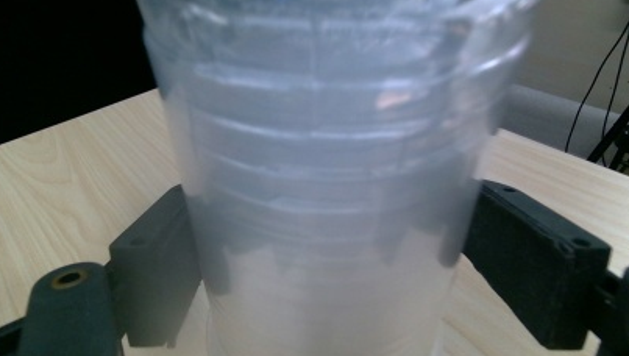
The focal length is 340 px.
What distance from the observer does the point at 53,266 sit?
230 millimetres

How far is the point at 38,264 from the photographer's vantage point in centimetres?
23.1

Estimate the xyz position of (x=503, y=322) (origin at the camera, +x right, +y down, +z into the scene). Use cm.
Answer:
(11.1, 8.5, 20.1)

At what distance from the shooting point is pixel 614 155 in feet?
3.51

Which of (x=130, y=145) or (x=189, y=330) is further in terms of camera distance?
(x=130, y=145)

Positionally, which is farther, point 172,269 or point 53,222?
point 53,222

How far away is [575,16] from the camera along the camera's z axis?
1.08 m

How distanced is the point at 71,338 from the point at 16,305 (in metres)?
0.23

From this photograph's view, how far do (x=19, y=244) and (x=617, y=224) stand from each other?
1.459 feet

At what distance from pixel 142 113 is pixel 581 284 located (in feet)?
1.36

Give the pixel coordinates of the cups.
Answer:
(322, 183)

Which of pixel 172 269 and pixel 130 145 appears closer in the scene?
pixel 172 269

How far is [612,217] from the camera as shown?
0.860ft

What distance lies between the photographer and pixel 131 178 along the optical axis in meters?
0.30

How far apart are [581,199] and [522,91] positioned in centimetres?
120.8

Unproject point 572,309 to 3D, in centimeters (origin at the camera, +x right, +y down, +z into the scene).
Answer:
(5.1, 2.6, 6.8)

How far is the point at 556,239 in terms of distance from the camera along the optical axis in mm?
69

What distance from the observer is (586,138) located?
3.933 feet
